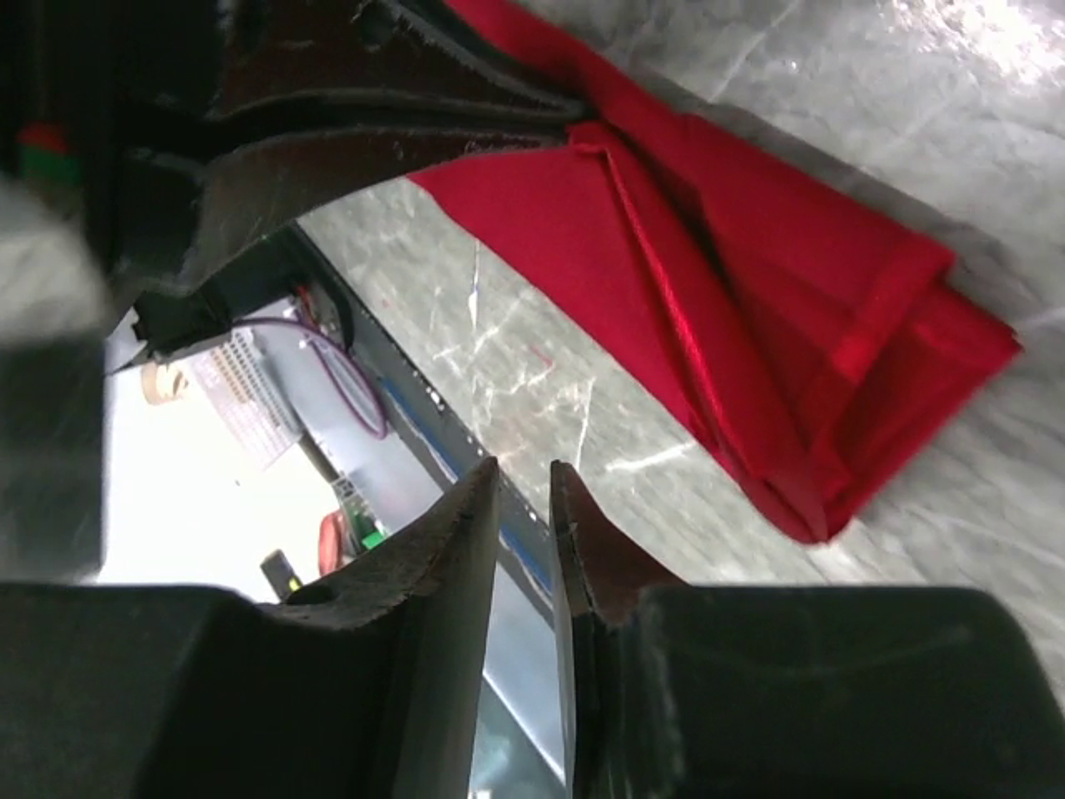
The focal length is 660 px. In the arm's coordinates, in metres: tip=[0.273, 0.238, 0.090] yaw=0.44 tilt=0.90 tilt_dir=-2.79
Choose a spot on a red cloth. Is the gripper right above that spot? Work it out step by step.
Red cloth: pixel (811, 348)
Going straight down, the gripper lands at: (738, 339)
Offset right in the picture ≈ 0.028 m
Offset up in the picture ≈ 0.027 m
Picture right, in the arm's axes = (cos(yaw), sin(yaw)) = (cos(0.44), sin(0.44)) = (0.905, 0.426)
Picture up, in the arm's axes = (-sin(yaw), cos(yaw)) = (-0.426, 0.905)
Move = offset right × picture right + offset up × picture up = 0.028 × (0.905, 0.426) + 0.027 × (-0.426, 0.905) = (0.014, 0.036) m
Goal = tip + move = (0.273, 0.238) + (0.014, 0.036) = (0.287, 0.274) m
Length of the move = √(0.014² + 0.036²) = 0.039 m
Lined up (within 0.02 m)? 0.039 ≥ 0.02, so no
